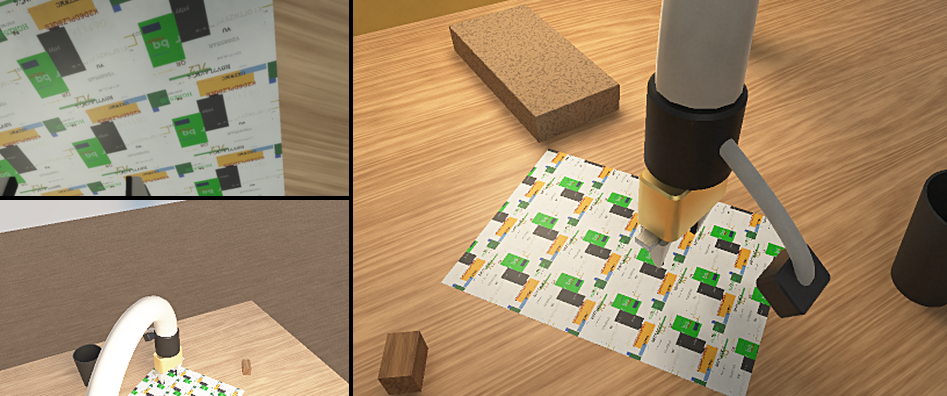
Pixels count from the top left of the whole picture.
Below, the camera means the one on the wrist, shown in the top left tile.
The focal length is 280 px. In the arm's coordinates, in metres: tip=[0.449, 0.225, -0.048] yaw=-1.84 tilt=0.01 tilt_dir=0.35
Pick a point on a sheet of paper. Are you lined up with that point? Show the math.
Sheet of paper: at (82, 65)
Spot straight below the gripper: (84, 117)
Offset right in the picture ≈ 0.002 m
Offset up in the picture ≈ 0.034 m
Picture right, in the arm's axes = (cos(yaw), sin(yaw)) = (cos(-1.84), sin(-1.84)) = (-0.266, -0.964)
Picture up, in the arm's axes = (-sin(yaw), cos(yaw)) = (0.964, -0.266)
Move = offset right × picture right + offset up × picture up = 0.002 × (-0.266, -0.964) + 0.034 × (0.964, -0.266) = (0.032, -0.011) m
Goal = tip + move = (0.449, 0.225) + (0.032, -0.011) = (0.481, 0.214) m
Distance to move = √(0.032² + (-0.011)²) = 0.034 m
Lined up (within 0.02 m)? 0.034 ≥ 0.02, so no
